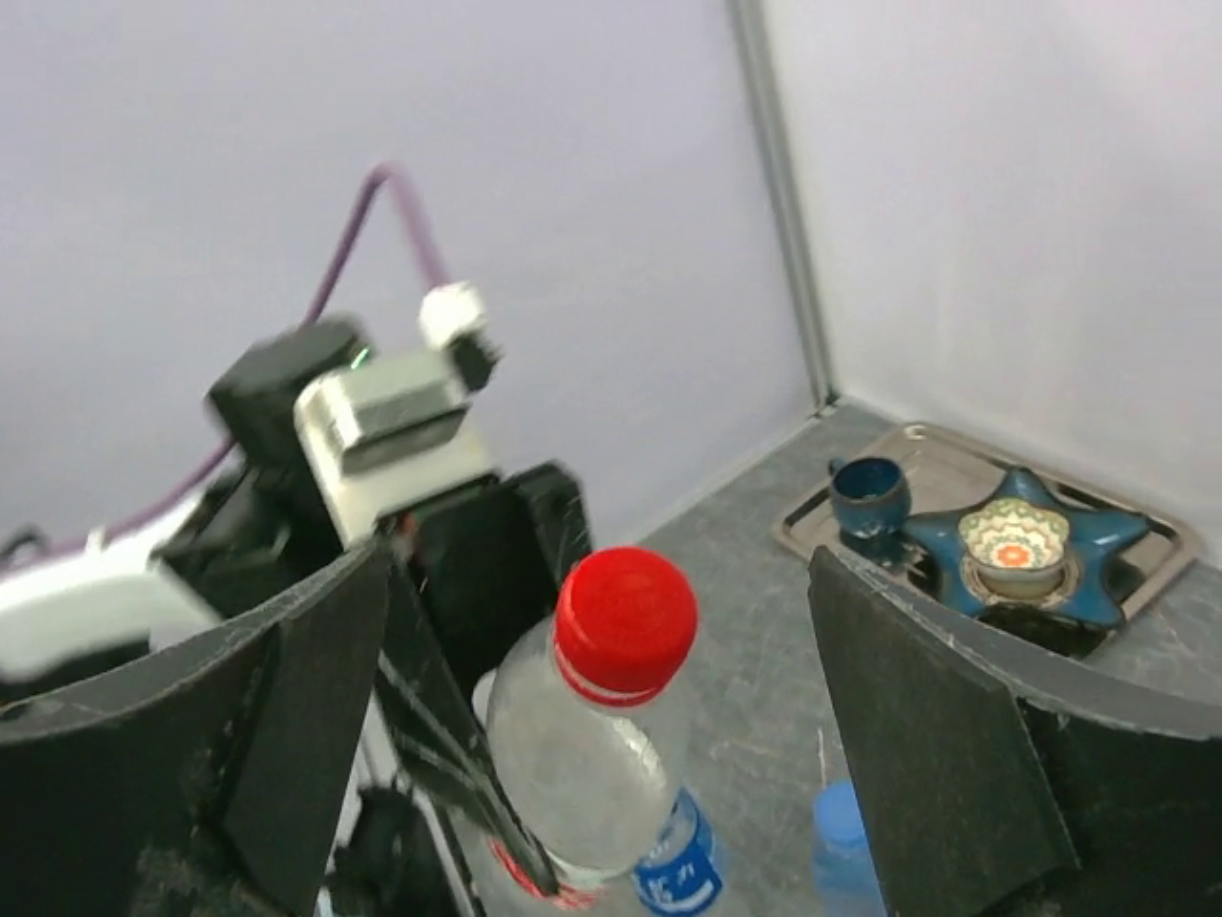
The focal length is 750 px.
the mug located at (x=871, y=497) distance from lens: 33.2 in
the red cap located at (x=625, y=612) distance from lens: 6.4 in
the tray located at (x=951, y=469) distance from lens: 34.0 in
